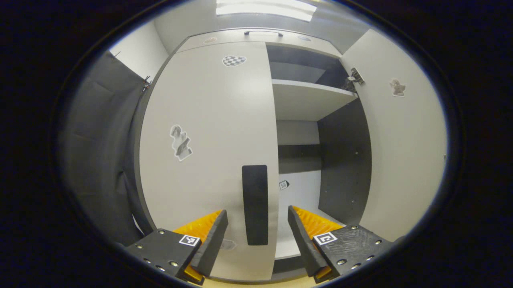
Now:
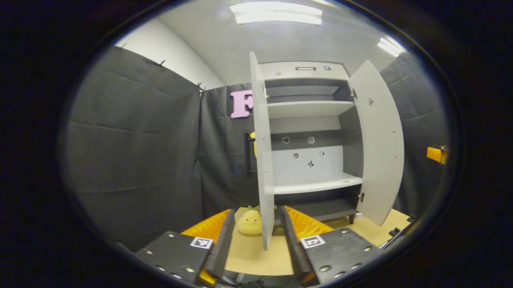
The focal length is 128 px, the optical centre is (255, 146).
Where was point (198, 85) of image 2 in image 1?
[146, 79]
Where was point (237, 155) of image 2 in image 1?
hidden
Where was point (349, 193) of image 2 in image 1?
hidden
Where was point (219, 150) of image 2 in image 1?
hidden
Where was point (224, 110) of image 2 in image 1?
hidden
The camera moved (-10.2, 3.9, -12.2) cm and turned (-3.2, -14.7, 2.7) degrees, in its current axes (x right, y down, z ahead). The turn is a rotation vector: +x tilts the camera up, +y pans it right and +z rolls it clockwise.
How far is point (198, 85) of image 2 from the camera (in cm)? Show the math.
Same point in image 1: (146, 79)
Lens distortion: too large to triangulate
Depth by eye: about 56.7 cm
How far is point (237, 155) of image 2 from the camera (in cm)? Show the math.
Same point in image 1: hidden, so can't triangulate
Depth by eye: about 50.2 cm
